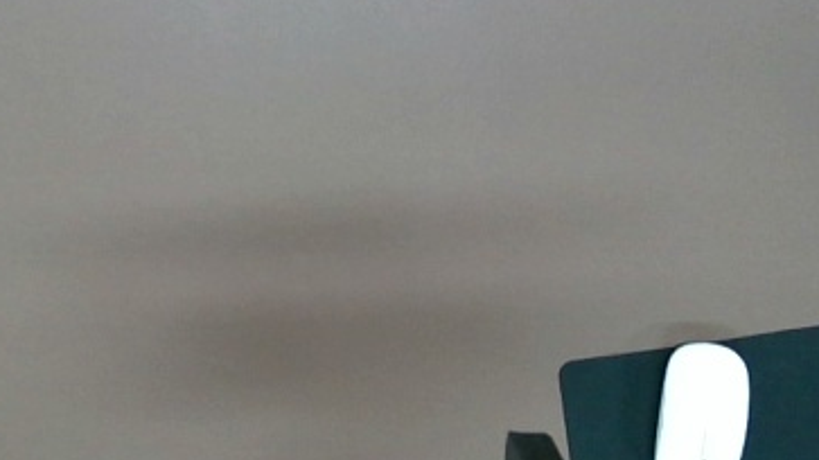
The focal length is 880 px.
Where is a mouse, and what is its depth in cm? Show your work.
Location: (709, 388)
Edges: (659, 414), (746, 424)
Size in the image = sqrt((746 - 659)**2 + (424 - 414)**2) = 88 px
True size ~ 6.1 cm
Depth = focal length * true size / size in the image = 880 * 6.1 / 88 = 61.0 cm
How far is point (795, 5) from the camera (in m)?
0.578
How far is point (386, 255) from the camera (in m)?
0.618
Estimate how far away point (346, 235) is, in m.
0.618
